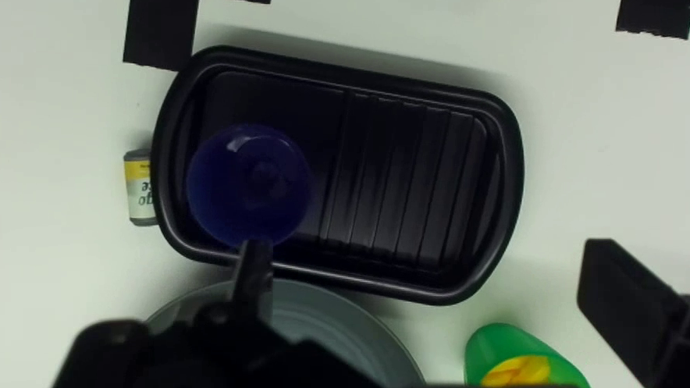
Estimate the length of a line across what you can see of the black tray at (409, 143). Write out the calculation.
Actual size ≈ 15.5 cm
Opposite edges: (317, 283), (354, 70)
Size in pixels = √((354 - 317)² + (283 - 70)²) = 216 px
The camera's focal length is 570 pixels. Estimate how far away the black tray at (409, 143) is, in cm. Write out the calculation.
Depth = focal length · actual size / size in pixels = 570 · 15.5 / 216 = 40.9 cm
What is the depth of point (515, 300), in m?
0.432
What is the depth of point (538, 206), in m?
0.419
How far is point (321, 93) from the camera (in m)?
0.413
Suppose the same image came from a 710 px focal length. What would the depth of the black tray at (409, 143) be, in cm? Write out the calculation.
Depth = focal length · actual size / size in pixels = 710 · 15.5 / 216 = 50.9 cm
